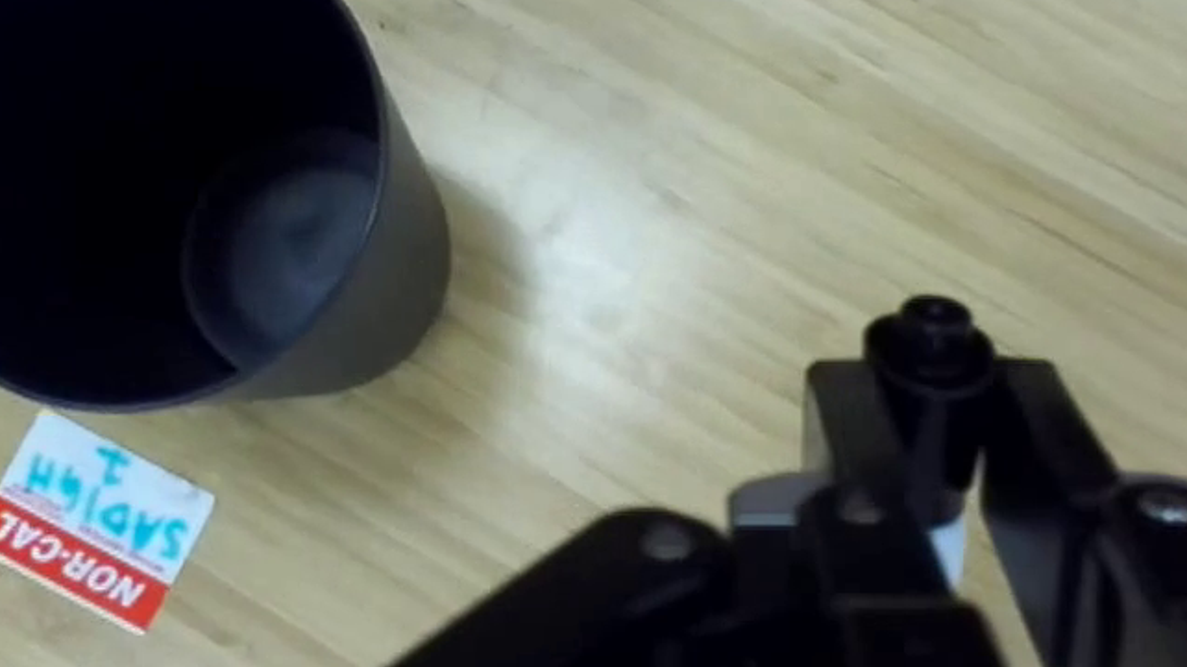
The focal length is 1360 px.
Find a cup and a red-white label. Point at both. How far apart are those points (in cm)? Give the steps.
Cup: at (167, 230), depth ≈ 34.0 cm
Red-white label: at (93, 520), depth ≈ 34.4 cm
Gap in the image plane ≈ 7.6 cm
Depth gap = 34.4 − 34.0 = 0.4 cm
Total distance = √(gap in the image plane² + depth gap²) = √(7.6² + 0.4²) = 7.6 cm
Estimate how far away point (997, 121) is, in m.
0.355
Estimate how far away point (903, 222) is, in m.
0.352
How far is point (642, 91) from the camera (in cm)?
35.7
